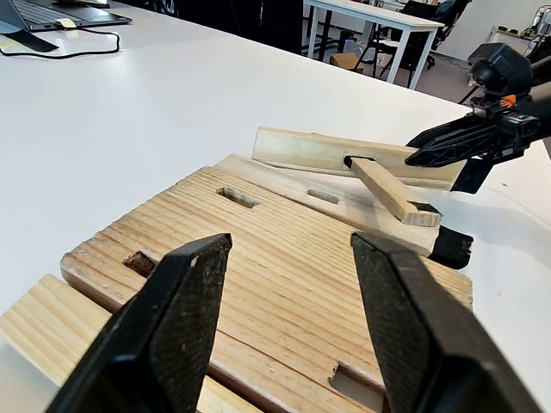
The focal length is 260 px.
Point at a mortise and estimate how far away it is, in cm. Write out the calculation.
Position in the image: (228, 193)
Edges: (219, 188), (256, 205)
Span in pixels = sqrt((256 - 219)^2 + (205 - 188)^2) = 41 px
True span ≈ 3.8 cm
Distance = focal length * true span / span in pixels = 260 * 3.8 / 41 = 24.1 cm
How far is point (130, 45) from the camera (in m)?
0.542
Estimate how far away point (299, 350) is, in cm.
13.7
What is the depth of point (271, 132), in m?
0.264
